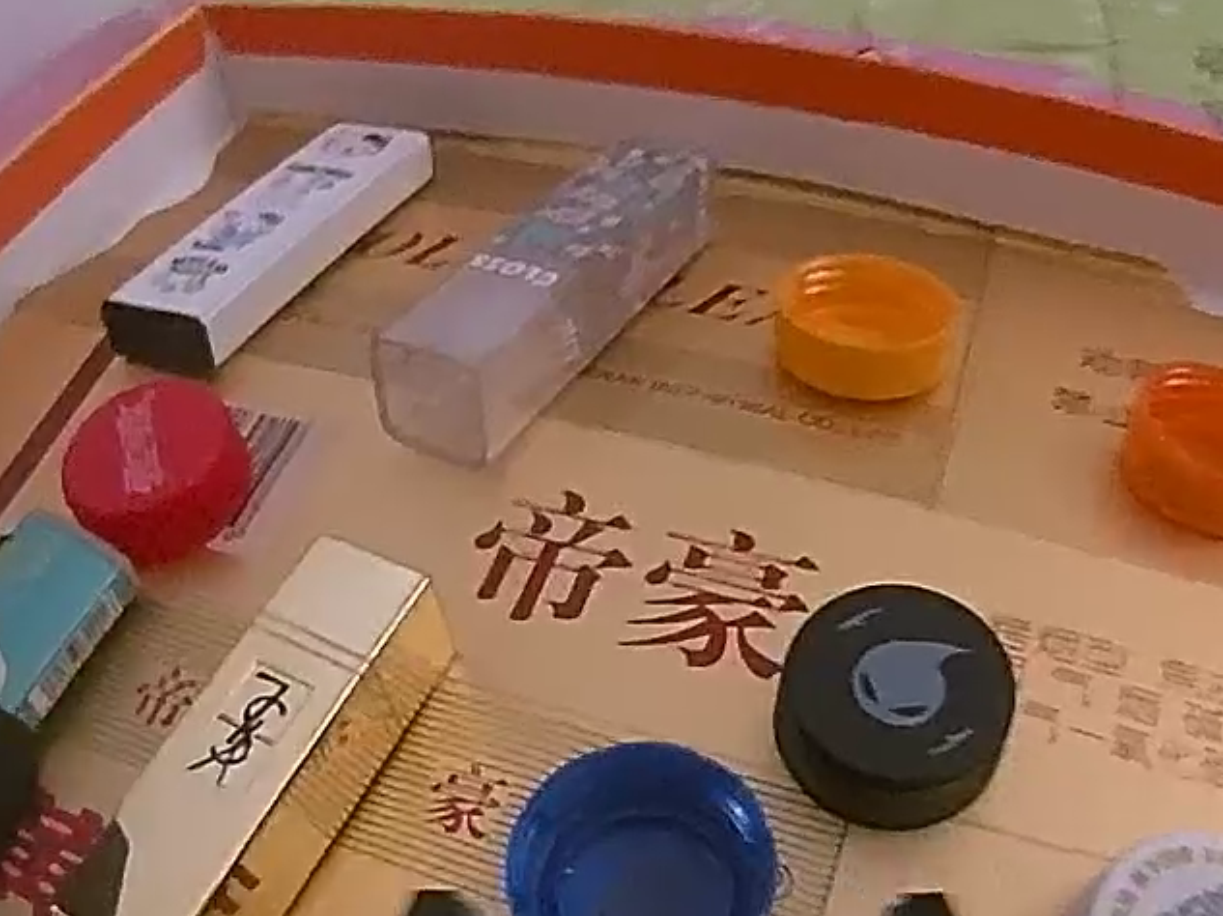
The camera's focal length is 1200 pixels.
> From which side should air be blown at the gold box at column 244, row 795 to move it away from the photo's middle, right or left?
right
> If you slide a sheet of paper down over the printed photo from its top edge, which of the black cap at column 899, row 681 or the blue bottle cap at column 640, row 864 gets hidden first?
the black cap
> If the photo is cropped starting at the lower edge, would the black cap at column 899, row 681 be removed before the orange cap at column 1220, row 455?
yes
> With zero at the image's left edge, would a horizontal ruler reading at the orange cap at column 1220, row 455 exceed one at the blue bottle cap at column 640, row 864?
yes
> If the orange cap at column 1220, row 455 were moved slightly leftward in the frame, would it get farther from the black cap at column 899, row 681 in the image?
no
